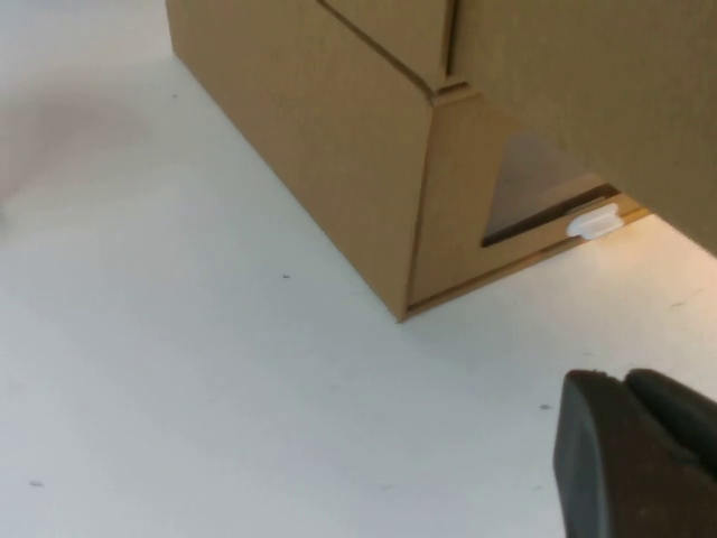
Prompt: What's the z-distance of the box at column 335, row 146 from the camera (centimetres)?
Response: 37.3 cm from the camera.

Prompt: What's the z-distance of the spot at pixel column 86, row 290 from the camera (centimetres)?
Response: 40.3 cm from the camera.

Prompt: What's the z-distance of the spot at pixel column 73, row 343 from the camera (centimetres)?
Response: 37.5 cm from the camera.

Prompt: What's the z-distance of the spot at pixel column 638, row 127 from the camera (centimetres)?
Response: 20.7 cm from the camera.

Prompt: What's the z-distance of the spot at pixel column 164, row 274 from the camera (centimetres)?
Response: 41.4 cm from the camera.

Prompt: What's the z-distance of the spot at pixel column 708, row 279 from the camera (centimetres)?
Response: 41.5 cm from the camera.

